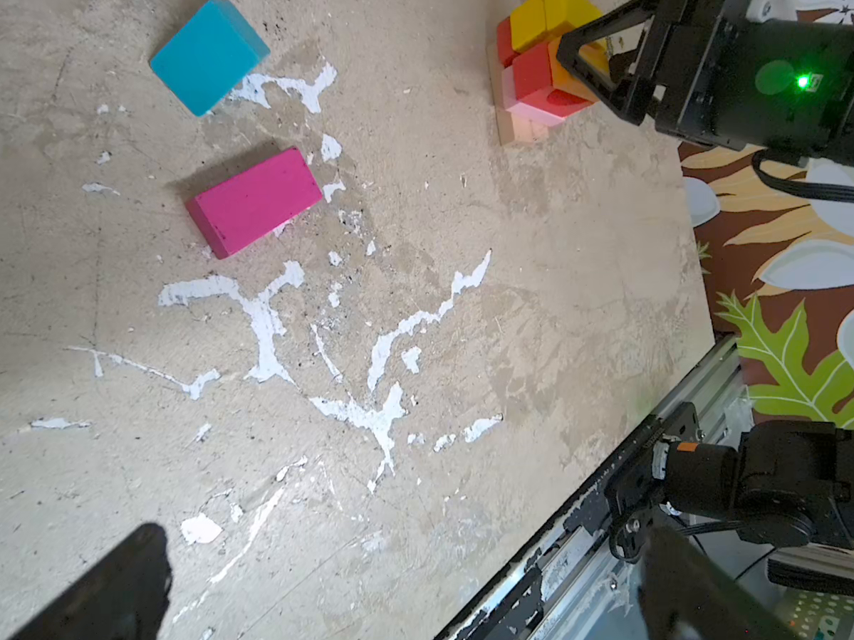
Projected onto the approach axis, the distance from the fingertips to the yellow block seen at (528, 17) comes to 32.1 cm.
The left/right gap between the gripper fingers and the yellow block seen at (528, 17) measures 9.2 cm right.
